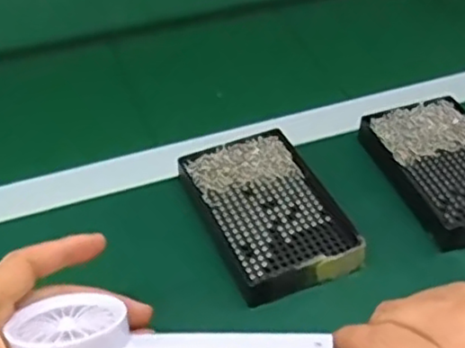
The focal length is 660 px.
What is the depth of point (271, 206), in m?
0.474
